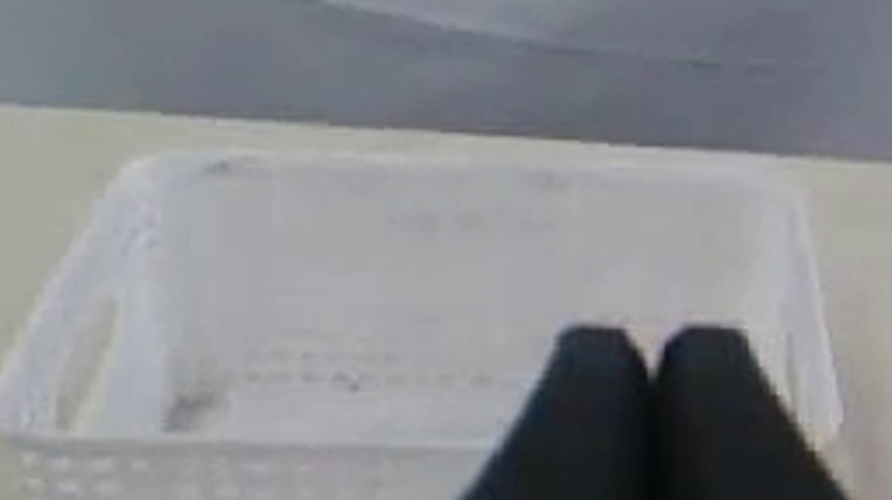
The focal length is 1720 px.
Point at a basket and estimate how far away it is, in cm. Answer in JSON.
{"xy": [278, 351], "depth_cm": 58.0}
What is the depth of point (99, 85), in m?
1.19
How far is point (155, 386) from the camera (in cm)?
56.6
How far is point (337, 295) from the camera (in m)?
0.57
